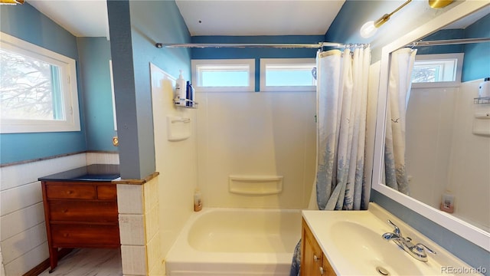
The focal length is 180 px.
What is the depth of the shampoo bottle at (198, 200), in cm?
211.7
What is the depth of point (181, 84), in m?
1.544
